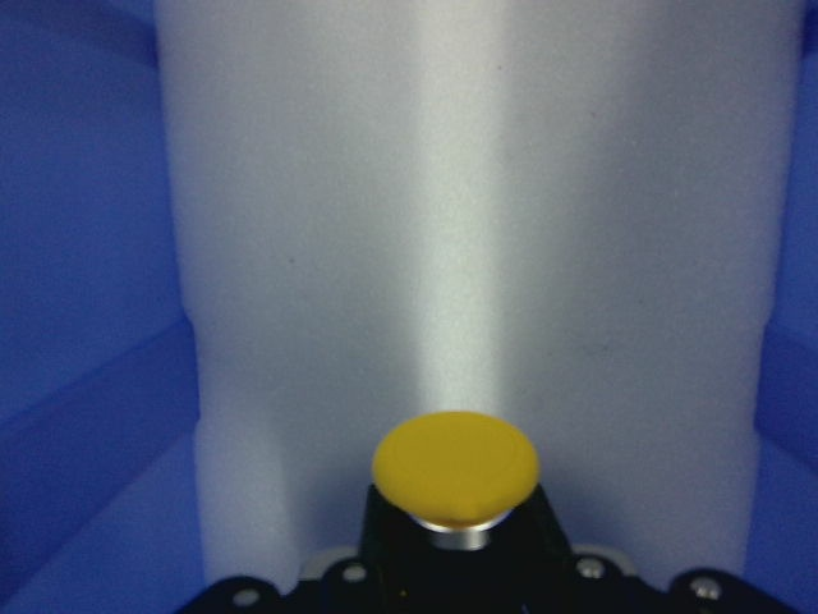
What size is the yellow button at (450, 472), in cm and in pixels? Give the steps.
True size ≈ 4.1 cm
Opposite edges: (372, 472), (540, 472)
Apparent size = 540 - 372 = 168 px
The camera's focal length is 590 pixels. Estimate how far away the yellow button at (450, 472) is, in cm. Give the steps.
Depth = focal length × true size / apparent size = 590 × 4.1 / 168 = 14.4 cm
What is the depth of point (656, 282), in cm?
17.6
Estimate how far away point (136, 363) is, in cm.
15.5
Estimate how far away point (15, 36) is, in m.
0.114
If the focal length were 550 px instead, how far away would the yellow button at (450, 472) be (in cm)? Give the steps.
Depth = focal length × true size / apparent size = 550 × 4.1 / 168 = 13.4 cm
